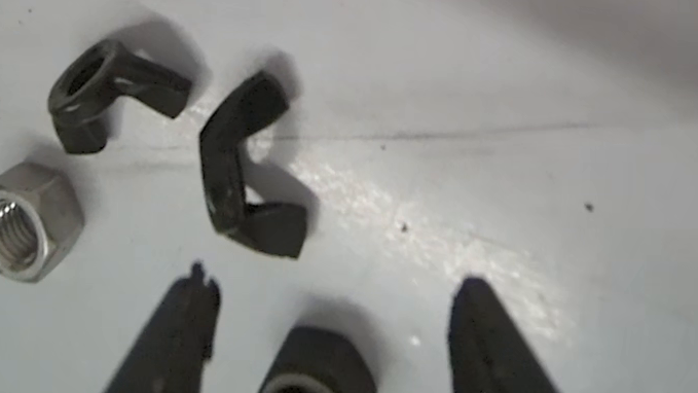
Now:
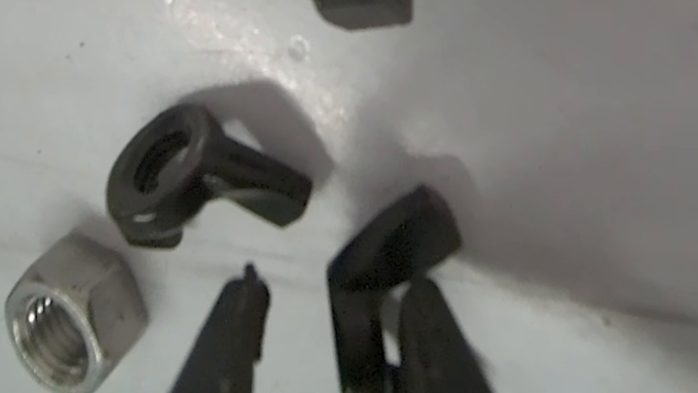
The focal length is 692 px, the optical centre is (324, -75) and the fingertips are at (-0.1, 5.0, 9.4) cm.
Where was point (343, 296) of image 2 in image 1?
[212, 152]
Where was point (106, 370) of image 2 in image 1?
[53, 260]
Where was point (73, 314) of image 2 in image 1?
[28, 211]
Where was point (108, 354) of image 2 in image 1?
[54, 242]
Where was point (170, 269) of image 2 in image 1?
[98, 174]
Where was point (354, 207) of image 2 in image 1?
[218, 93]
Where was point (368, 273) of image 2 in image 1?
[224, 127]
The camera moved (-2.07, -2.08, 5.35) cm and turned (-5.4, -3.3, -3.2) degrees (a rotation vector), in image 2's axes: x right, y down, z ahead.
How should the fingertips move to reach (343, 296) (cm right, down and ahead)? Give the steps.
In image 1: (212, 152)
Lens distortion: small
Without the rotation = (212, 152) rotated by (5.4, 3.3, 3.2) degrees = (245, 75)
Shift in y = 75 - 296 = -221 px
Pixels from centre = 75 - (-75) = 150 px
Depth = (focal length × move down - pixels from centre × move ahead) / shift = (692 × (-2.08) - 150 × 5.35) / (-221) = (-1439.36 - 802.5) / (-221) = -2241.86 / (-221) = 10.1 cm
Right of the camera ≈ 0.3 cm
Down from the camera ≈ 5.1 cm
Offset = (right, down, depth) - fingertips = (0.3, 5.1, 10.1) - (-0.1, 5.0, 9.4) = (0.4, 0.1, 0.7) cm
Would closing now pinch that exact spot? maybe
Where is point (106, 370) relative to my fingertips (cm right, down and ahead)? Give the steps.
In image 1: (53, 260)
Lens distortion: small
Without the rotation = (53, 260) rotated by (5.4, 3.3, 3.2) degrees = (92, 164)
Shift in y = 164 - 370 = -206 px
Pixels from centre = 164 - (-75) = 239 px
Depth = (focal length × move down - pixels from centre × move ahead) / shift = (692 × (-2.08) - 239 × 5.35) / (-206) = (-1439.36 - 1278.65) / (-206) = -2718.01 / (-206) = 13.2 cm
Right of the camera ≈ -4.2 cm
Down from the camera ≈ 8.0 cm
Offset = (right, down, depth) - fingertips = (-4.2, 8.0, 13.2) - (-0.1, 5.0, 9.4) = (-4.1, 3.0, 3.8) cm
Would closing now pinch that exact spot? no
